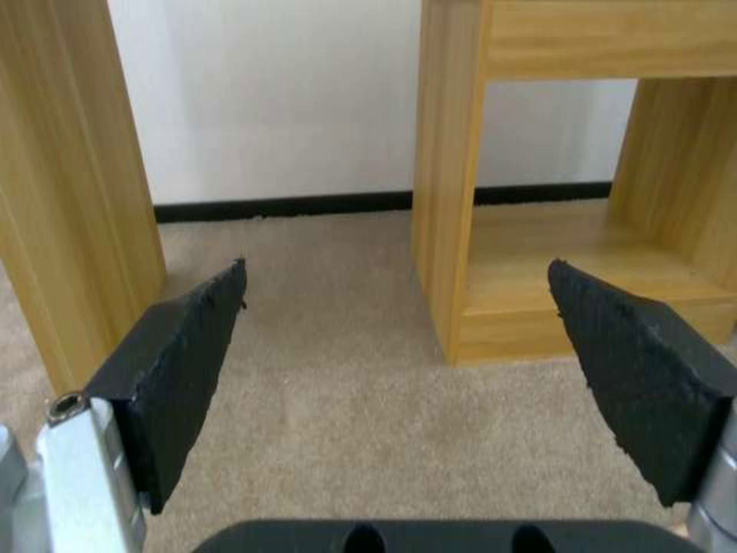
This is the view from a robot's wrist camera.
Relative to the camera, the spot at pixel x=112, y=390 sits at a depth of 7.3 cm.
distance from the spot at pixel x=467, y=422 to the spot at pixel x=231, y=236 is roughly 78.9 cm
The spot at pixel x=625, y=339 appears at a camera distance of 9.1 cm.
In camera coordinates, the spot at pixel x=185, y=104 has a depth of 105.0 cm.
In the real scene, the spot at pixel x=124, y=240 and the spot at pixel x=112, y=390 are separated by 82.3 cm, point to point.
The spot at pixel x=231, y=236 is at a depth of 108.0 cm.
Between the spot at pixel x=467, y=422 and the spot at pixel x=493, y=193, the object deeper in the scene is the spot at pixel x=493, y=193.
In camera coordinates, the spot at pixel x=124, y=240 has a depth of 75.6 cm.
